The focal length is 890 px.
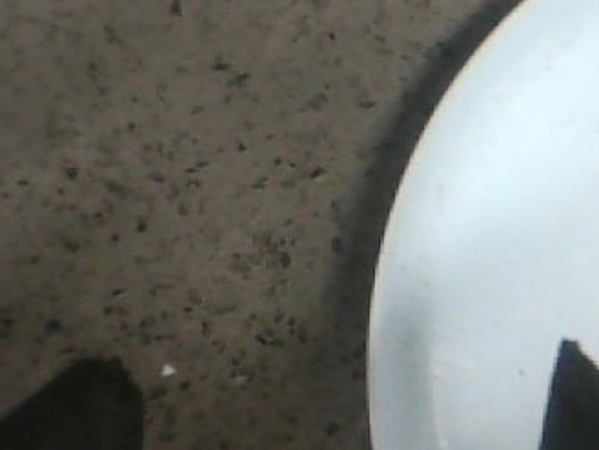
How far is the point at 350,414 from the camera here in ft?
0.560

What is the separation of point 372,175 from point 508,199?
27mm

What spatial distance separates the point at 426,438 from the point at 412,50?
77 millimetres

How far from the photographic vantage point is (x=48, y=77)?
0.563 ft

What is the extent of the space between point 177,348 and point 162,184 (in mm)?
31

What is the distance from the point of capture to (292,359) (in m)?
0.170

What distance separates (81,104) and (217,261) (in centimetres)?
3.9

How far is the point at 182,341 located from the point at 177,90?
4.8 cm

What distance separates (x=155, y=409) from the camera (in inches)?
6.54

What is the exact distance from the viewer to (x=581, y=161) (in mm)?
177

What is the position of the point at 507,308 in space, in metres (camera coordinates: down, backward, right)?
(0.016, -0.173, 0.041)

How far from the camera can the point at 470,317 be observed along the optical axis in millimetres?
171

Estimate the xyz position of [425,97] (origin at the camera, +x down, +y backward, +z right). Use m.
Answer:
(-0.026, -0.180, 0.025)

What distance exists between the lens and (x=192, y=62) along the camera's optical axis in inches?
6.90

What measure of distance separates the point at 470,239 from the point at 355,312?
26 millimetres

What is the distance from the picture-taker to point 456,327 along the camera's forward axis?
16.9cm

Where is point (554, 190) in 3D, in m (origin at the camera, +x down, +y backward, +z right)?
(-0.007, -0.176, 0.051)

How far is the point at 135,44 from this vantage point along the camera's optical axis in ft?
0.572
